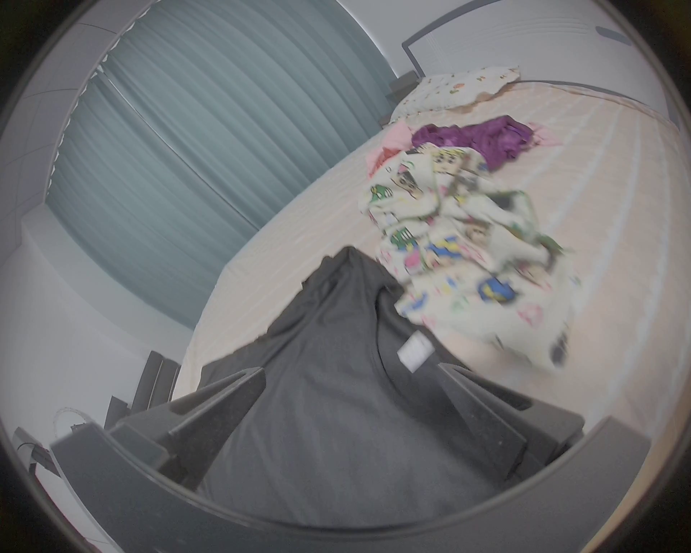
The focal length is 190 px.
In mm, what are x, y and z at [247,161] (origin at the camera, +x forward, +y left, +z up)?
(1166, 729, 861)

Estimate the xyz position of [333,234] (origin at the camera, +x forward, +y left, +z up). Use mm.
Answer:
(438, 28, 100)

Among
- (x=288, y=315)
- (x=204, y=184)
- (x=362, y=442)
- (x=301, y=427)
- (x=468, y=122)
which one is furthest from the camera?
(x=204, y=184)

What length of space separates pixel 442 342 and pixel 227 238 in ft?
5.77

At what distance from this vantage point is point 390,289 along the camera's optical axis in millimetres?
215

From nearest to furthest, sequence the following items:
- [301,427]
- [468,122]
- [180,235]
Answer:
[301,427] → [468,122] → [180,235]

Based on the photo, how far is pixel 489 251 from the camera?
0.452ft

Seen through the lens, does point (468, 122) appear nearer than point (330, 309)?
No

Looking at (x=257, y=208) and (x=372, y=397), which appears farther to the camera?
(x=257, y=208)

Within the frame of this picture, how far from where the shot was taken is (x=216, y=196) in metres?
1.23

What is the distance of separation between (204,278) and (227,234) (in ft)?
1.90

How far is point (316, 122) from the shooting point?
1.14 meters

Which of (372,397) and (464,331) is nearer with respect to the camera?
(464,331)

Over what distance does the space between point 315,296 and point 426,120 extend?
0.86 m

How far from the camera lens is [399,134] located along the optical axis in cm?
30.5

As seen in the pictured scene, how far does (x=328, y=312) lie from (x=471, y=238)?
198mm

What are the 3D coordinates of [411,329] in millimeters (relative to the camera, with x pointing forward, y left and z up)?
(182, -68, -54)

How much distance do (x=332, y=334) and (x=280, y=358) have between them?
0.10m

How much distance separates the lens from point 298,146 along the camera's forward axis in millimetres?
1209

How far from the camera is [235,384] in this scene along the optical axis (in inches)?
2.61

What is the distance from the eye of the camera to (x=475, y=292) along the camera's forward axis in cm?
15.1

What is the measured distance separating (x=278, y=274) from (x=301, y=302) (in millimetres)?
215

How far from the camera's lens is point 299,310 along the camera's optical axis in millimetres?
309
